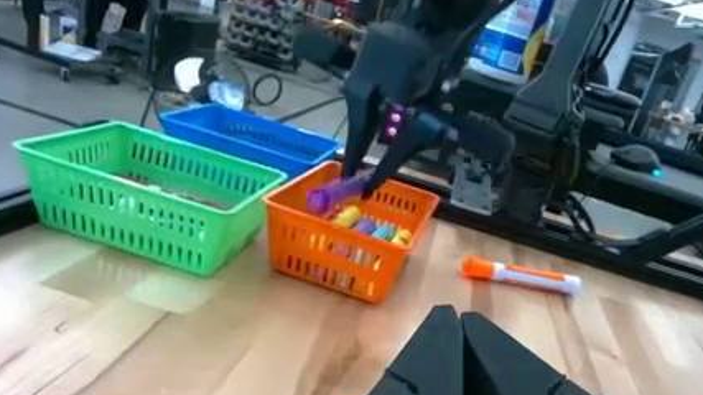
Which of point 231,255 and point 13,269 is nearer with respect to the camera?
point 13,269

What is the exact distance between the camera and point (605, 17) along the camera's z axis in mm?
555

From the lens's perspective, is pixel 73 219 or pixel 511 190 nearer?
pixel 73 219

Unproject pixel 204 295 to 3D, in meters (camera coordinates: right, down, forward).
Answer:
(-0.094, 0.065, 0.358)

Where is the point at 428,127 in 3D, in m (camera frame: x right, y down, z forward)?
(0.058, -0.051, 0.393)

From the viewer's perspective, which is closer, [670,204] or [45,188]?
[45,188]

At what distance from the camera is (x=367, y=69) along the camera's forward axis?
385mm

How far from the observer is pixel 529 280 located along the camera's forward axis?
1.572ft

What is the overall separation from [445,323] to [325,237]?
285 mm

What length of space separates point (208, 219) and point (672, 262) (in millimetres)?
550

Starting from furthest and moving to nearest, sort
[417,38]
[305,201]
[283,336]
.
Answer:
[305,201], [417,38], [283,336]

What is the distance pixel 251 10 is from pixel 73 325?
15.443 feet

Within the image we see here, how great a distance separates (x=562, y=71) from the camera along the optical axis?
0.561 metres

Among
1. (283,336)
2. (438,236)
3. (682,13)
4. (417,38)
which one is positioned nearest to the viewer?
(283,336)

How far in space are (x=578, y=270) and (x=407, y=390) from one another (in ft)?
1.814

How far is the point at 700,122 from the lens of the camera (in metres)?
3.841

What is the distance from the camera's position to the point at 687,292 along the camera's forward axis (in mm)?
566

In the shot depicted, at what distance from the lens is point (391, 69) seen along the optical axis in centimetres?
37.2

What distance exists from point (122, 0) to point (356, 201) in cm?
393.2

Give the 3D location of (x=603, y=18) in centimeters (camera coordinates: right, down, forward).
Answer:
(26.9, -19.1, 55.4)

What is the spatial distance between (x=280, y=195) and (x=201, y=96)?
2.905 m

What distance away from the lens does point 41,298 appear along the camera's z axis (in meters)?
0.319

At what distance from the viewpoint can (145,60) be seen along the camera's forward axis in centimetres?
375.9
